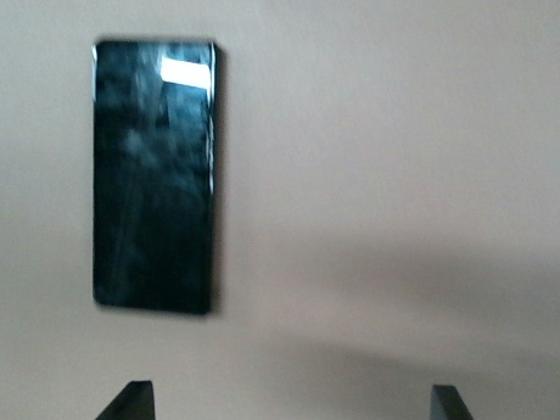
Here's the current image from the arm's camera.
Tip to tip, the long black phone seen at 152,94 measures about 0.157 meters.
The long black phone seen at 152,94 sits 0.267 meters from the camera.
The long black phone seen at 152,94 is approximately 0.073 meters in width.
